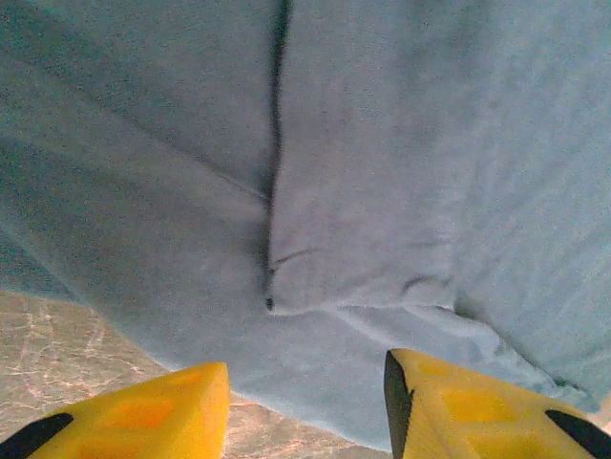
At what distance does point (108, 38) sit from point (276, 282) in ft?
0.307

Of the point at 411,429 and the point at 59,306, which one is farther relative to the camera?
the point at 59,306

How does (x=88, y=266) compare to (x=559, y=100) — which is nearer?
(x=88, y=266)

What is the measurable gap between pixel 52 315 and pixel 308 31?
0.368ft

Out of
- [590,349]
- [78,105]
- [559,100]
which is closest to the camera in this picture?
[78,105]

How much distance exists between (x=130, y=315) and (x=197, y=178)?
53 millimetres

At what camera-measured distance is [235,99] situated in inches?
4.04

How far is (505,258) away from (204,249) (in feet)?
0.537

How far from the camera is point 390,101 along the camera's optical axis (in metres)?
0.122

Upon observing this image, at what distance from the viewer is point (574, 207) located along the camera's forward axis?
0.204m

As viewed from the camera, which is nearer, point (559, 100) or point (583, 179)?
point (559, 100)

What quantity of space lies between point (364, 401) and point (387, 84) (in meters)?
0.181

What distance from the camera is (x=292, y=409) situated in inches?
7.74

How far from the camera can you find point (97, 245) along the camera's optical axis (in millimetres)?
108

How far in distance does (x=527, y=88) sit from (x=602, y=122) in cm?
6.2

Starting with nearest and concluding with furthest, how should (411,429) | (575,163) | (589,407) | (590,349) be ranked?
1. (411,429)
2. (575,163)
3. (590,349)
4. (589,407)

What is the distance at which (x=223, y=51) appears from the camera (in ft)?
0.311

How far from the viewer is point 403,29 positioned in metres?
0.111

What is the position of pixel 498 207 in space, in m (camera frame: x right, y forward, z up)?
(0.093, 0.176, 0.011)

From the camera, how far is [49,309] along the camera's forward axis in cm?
11.3

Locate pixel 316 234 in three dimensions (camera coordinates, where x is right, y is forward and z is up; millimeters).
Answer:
(6, 139, -2)

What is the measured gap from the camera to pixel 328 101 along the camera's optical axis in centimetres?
11.4

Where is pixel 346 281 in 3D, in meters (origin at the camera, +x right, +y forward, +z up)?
(0.019, 0.160, -0.022)
